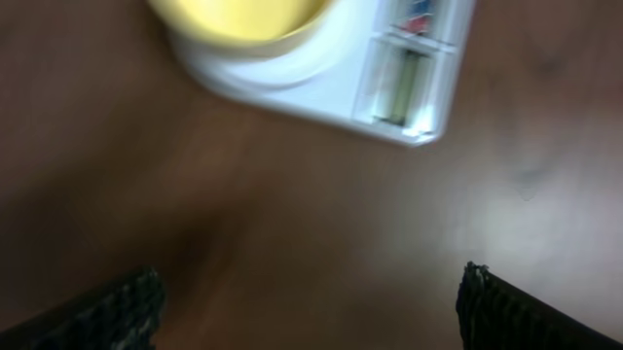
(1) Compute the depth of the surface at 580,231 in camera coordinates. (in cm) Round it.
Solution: About 25 cm
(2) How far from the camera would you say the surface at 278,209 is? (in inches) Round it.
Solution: About 10 in
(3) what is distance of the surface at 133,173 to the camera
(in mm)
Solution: About 259 mm
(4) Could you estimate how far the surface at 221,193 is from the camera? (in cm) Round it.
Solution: About 26 cm
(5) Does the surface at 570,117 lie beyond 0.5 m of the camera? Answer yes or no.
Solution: No
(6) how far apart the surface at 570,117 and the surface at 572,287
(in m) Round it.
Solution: About 0.14 m
